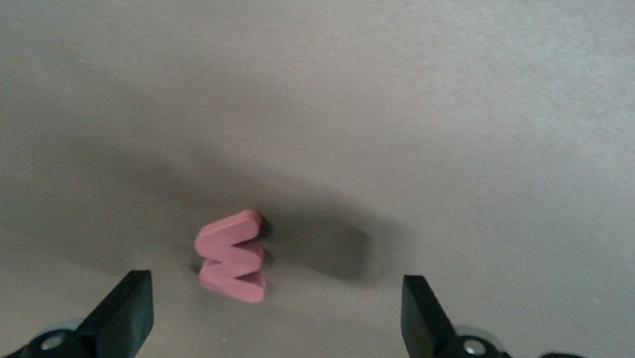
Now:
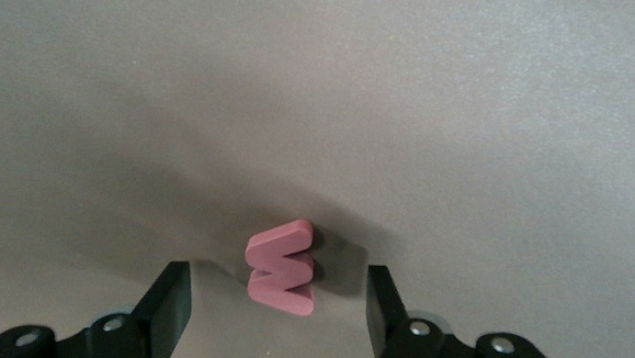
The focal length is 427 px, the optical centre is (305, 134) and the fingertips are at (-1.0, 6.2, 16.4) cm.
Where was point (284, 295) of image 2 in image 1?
[233, 283]
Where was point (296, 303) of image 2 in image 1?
[246, 290]
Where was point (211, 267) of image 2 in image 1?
[163, 257]
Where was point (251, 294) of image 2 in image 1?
[202, 283]
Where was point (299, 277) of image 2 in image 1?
[248, 265]
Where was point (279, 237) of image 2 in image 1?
[226, 227]
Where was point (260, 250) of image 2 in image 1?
[209, 240]
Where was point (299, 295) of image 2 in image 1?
[249, 283]
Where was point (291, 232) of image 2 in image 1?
[237, 222]
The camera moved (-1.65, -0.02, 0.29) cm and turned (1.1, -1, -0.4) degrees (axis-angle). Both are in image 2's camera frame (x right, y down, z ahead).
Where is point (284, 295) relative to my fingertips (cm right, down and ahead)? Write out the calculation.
In image 1: (233, 283)
Lens distortion: small
Corrected for the turn = (233, 283) rotated by (-1.1, 1, 0.4) degrees = (239, 291)
Parallax in x = 239 - 284 = -45 px
Pixels from centre = 239 - 305 = -66 px
Depth = (focal length * move right - pixels from centre * move ahead) / parallax = (427 * (-1.65) - (-66) * 0.29) / (-45) = (-704.55 - (-19.14)) / (-45) = -685.41 / (-45) = 15.2 cm
Right of the camera = (x - centre x) * depth / focal length = (284 - 305) * 15.2 / 427 = -0.7 cm
Down from the camera = (y - centre y) * depth / focal length = (295 - 134) * 15.2 / 427 = 5.7 cm
Offset = (right, down, depth) - fingertips = (-0.7, 5.7, 15.2) - (-1.0, 6.2, 16.4) = (0.3, -0.5, -1.2) cm
Between the fingers? yes
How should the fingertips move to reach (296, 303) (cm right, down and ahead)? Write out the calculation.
In image 1: (246, 290)
Lens distortion: small
Corrected for the turn = (246, 290) rotated by (-1.1, 1, 0.4) degrees = (252, 299)
Parallax in x = 252 - 296 = -44 px
Pixels from centre = 252 - 305 = -53 px
Depth = (focal length * move right - pixels from centre * move ahead) / parallax = (427 * (-1.65) - (-53) * 0.29) / (-44) = (-704.55 - (-15.37)) / (-44) = -689.18 / (-44) = 15.7 cm
Right of the camera = (x - centre x) * depth / focal length = (296 - 305) * 15.7 / 427 = -0.3 cm
Down from the camera = (y - centre y) * depth / focal length = (303 - 134) * 15.7 / 427 = 6.2 cm
Offset = (right, down, depth) - fingertips = (-0.3, 6.2, 15.7) - (-1.0, 6.2, 16.4) = (0.7, 0.0, -0.7) cm
Between the fingers? yes
